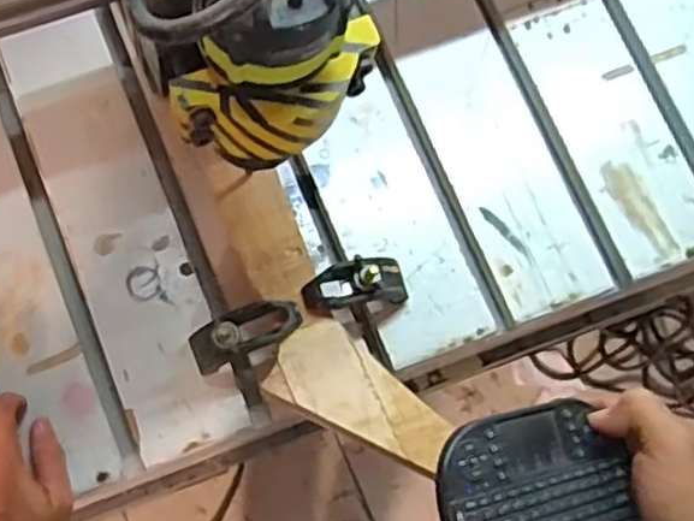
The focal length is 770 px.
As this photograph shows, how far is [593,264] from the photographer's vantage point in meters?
0.650

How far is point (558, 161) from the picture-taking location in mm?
673

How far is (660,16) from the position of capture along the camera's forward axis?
719 millimetres

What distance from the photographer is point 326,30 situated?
1.233ft

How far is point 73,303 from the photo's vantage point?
58.9cm

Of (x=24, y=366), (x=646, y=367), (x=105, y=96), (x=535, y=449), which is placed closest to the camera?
(x=535, y=449)

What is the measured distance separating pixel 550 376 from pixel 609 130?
826mm

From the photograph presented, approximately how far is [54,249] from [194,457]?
202 millimetres

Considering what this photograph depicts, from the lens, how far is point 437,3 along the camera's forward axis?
69.8 cm

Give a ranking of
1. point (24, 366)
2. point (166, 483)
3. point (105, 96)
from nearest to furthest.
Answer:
point (24, 366) → point (105, 96) → point (166, 483)

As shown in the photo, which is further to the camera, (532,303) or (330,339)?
(532,303)

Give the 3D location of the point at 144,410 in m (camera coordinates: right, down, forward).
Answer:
(-0.153, 0.114, 0.560)

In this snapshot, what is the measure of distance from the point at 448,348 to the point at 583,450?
6.24 inches

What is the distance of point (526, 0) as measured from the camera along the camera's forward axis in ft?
2.326

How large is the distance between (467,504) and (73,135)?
0.421 metres

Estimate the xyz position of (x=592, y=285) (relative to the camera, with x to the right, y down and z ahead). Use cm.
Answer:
(19.1, 2.3, 64.1)

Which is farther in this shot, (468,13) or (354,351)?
(468,13)

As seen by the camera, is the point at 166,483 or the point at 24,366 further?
the point at 166,483

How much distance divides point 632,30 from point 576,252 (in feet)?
0.682

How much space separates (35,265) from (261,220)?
183 millimetres

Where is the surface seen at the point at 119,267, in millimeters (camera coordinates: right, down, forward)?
(-179, 6, 588)

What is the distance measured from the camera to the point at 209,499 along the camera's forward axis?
128.7 cm

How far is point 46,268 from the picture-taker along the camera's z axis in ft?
1.919
